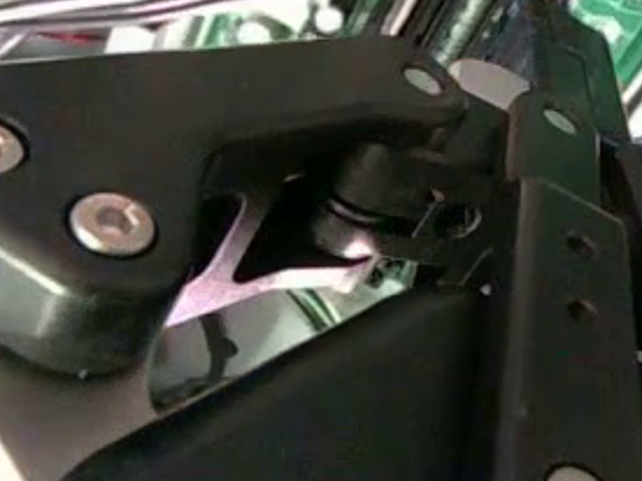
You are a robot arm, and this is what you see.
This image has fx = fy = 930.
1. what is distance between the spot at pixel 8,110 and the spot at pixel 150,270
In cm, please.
2.1 centimetres
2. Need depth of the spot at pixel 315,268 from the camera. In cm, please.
11.3 centimetres
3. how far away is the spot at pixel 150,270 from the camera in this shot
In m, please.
0.077 metres
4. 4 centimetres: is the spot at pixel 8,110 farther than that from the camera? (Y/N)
Y
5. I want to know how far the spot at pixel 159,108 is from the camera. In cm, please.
9.4 centimetres
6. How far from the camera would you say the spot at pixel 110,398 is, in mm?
80 millimetres
